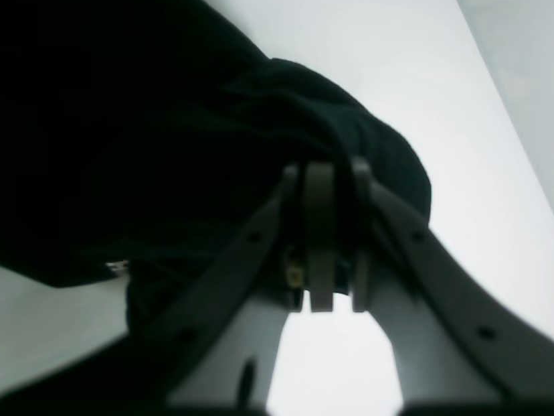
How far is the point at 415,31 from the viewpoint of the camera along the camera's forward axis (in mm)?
420

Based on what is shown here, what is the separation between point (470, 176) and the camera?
0.44 meters

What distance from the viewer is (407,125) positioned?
0.39 meters

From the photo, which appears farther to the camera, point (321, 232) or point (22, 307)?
point (22, 307)

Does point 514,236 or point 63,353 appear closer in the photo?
point 63,353

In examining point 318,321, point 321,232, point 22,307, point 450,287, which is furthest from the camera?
point 318,321

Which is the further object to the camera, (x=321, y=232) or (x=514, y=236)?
(x=514, y=236)

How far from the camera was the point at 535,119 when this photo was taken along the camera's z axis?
529 mm

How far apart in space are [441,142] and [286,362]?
0.997 ft

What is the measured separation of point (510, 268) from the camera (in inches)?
18.13

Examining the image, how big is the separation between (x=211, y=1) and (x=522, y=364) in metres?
0.33

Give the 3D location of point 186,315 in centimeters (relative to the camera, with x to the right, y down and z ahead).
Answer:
(-1.5, 1.8, 6.5)

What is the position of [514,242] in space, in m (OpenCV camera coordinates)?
(0.336, 0.049, 0.474)

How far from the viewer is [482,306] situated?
5.9cm

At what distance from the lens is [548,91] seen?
1.640ft

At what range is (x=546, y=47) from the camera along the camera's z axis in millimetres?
475

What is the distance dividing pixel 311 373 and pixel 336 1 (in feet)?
1.17

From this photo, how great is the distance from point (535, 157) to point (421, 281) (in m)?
0.65

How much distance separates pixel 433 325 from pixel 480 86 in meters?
0.53

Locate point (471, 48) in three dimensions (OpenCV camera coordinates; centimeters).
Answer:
(27.5, -22.7, 47.9)

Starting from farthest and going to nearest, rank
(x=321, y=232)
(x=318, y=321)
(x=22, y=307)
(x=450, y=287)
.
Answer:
(x=318, y=321), (x=22, y=307), (x=321, y=232), (x=450, y=287)

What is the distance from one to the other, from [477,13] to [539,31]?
0.307 feet

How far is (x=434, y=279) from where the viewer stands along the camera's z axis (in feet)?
0.22
